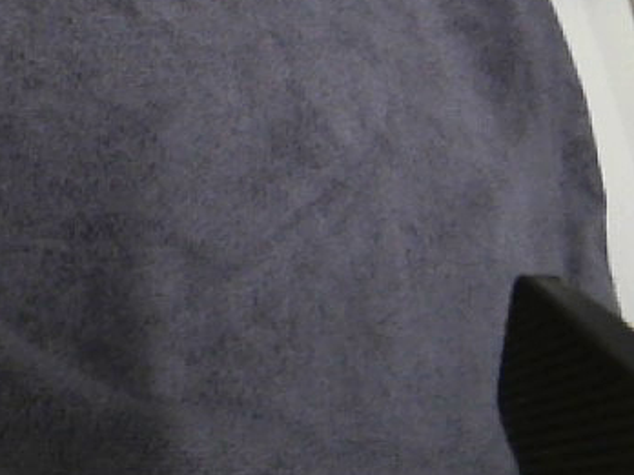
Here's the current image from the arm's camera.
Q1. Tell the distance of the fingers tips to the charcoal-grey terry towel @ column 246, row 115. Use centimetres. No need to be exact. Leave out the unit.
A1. 15

